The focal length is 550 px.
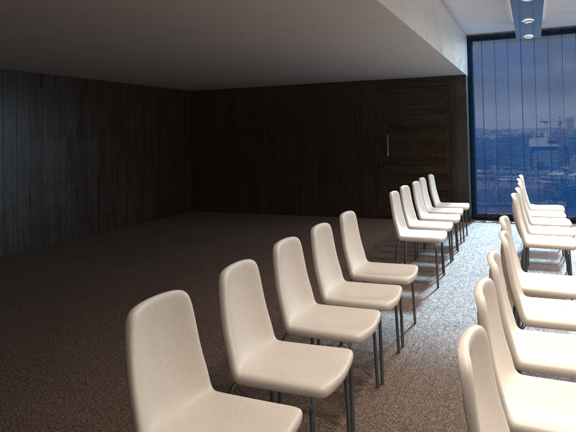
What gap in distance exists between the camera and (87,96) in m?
8.58

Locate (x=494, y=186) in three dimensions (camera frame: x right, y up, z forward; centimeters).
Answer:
(346, 50, 923)

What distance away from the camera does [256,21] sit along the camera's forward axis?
4.41 metres

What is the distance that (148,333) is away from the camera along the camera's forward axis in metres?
2.18

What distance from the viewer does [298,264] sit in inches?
135

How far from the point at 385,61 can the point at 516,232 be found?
3.30m

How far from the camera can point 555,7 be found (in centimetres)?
701

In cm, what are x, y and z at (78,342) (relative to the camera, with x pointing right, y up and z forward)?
(-155, -92, 434)

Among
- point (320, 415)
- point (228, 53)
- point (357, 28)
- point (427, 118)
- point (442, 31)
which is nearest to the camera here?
point (320, 415)

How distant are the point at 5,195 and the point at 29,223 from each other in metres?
0.56

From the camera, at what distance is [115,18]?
13.8 feet

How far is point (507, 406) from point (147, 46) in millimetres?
4798

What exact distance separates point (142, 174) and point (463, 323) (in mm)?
6904

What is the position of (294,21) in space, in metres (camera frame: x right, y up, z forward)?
(0.06, 1.62, 4.43)

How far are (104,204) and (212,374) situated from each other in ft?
19.9

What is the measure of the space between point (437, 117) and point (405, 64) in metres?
2.06

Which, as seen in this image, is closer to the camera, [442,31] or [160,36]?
[160,36]

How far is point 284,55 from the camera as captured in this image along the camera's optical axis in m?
6.33

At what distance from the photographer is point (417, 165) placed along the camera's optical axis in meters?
9.48

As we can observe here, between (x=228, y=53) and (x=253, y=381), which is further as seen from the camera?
(x=228, y=53)

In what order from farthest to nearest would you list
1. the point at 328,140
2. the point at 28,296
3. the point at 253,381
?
the point at 328,140 > the point at 28,296 > the point at 253,381

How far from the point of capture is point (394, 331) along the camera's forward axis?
4.38 m
